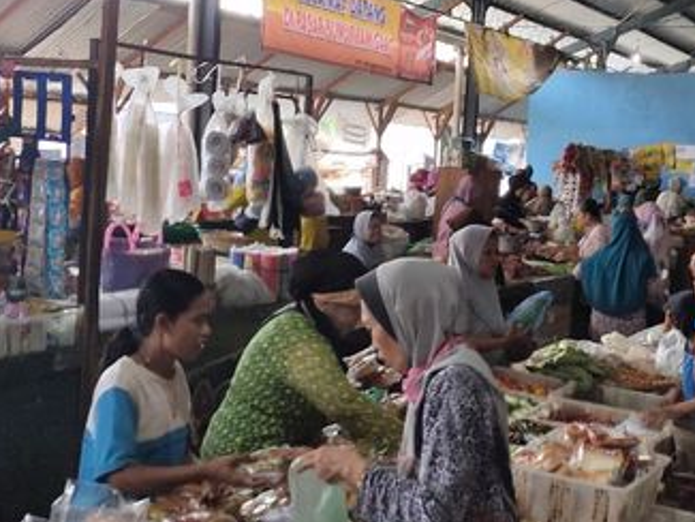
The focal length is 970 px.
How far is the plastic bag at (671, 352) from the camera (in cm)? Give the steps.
Endpoints: (676, 328), (665, 375)
Physical size ≈ 25.9 cm
Size in the image = √((676 - 665)² + (375 - 328)²) = 48 px
Distance from the camera = focal length · physical size / size in the image = 970 · 25.9 / 48 = 523.4 cm
